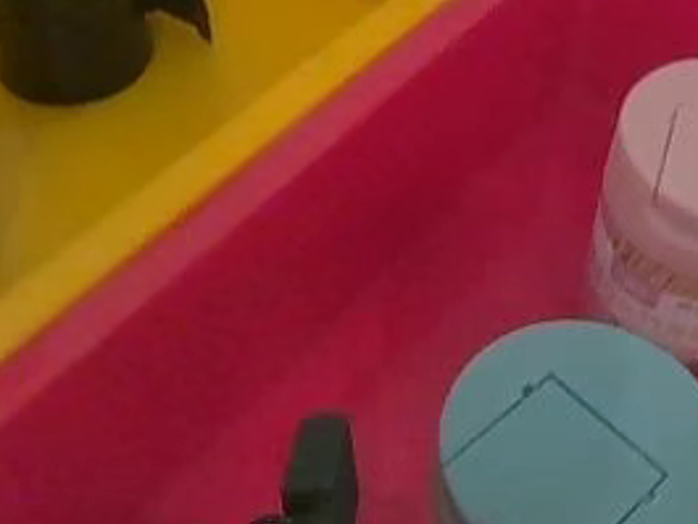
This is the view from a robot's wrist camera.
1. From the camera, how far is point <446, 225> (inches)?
11.7 in.
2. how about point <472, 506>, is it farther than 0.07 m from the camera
Yes.
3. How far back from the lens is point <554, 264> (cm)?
29.2 cm.
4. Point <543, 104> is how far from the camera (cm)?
31.7 cm.
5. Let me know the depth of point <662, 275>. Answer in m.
0.219 m.
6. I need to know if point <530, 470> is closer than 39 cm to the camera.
Yes.
